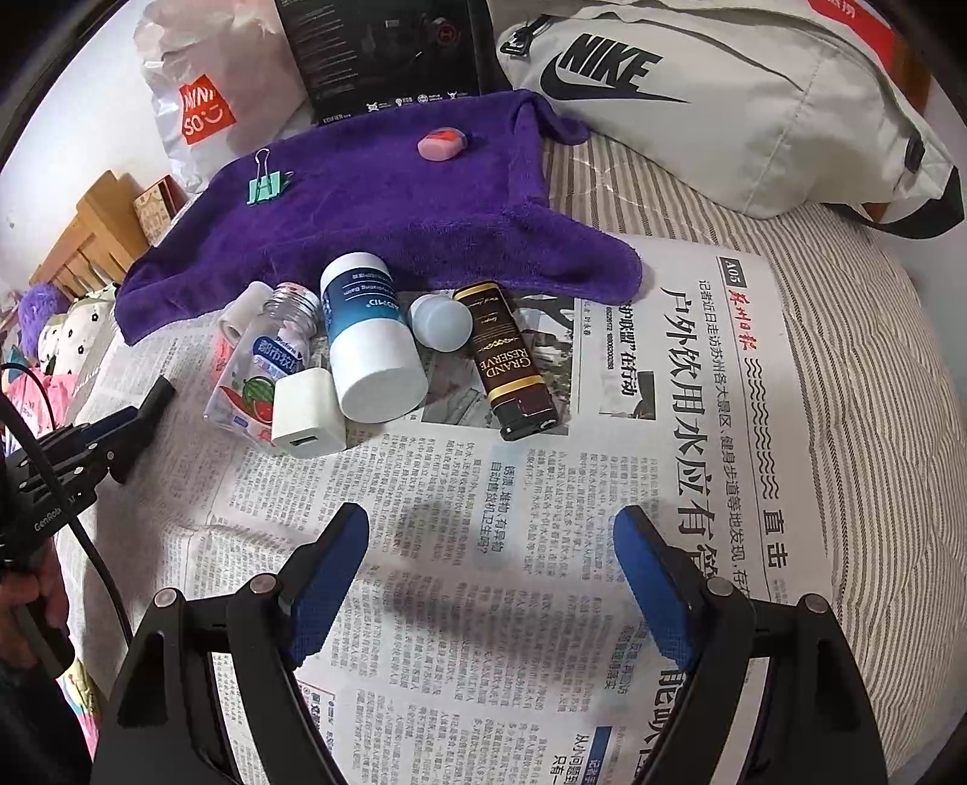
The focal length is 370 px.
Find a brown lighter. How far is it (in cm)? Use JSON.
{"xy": [511, 363], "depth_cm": 14.8}
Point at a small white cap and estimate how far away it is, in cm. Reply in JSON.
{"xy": [442, 320], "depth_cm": 14.6}
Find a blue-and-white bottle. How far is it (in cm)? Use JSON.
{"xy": [369, 339], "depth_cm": 13.2}
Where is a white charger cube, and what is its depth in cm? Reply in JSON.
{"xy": [306, 414], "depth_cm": 13.1}
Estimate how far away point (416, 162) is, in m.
0.24
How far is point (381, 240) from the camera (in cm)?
15.6
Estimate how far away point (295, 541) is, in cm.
12.8
